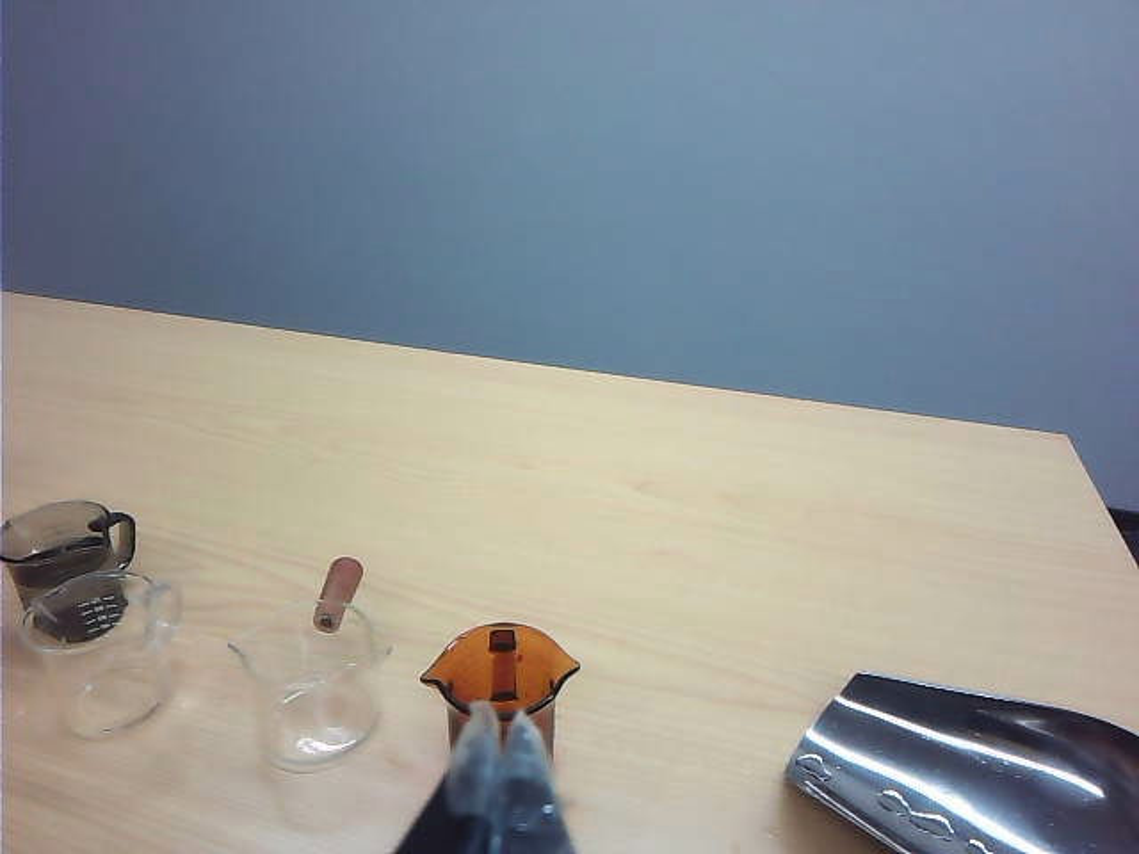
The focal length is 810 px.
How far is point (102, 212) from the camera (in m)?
0.867
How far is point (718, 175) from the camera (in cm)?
69.0
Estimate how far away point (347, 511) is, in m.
0.585
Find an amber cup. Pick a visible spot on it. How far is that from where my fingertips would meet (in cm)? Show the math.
Where the fingertips would meet: at (504, 739), depth ≈ 9.6 cm
Amber cup: at (511, 666), depth ≈ 39.8 cm
Forward = object depth - fingertip depth = 39.8 - 9.6 = 30.2 cm
Right of the fingertips ≈ -2.5 cm
Down from the fingertips ≈ 8.2 cm
Straight-line distance = √(forward² + right² + down²) = √(30.2² + (-2.5)² + 8.2²) = 31.4 cm
